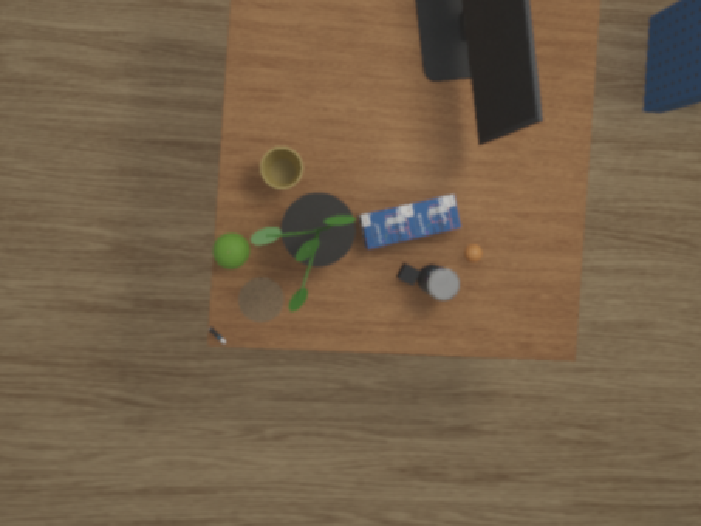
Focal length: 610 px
Do you think the can located at <438, 282> or the surface at <85, 492> is closer to the camera?
=> can located at <438, 282>
Seen from the camera, which is farther off, the cup located at <282, 167> or the surface at <124, 449>?
=> surface at <124, 449>
Are the camera and the box located at <409, 222> less than 2.6 m apart? (yes/no)
=> Yes.
Tell me the distance from the camera to the coaster located at <260, 299>. Measure in m. Roughly is fine. Digits only.
=> 1.3
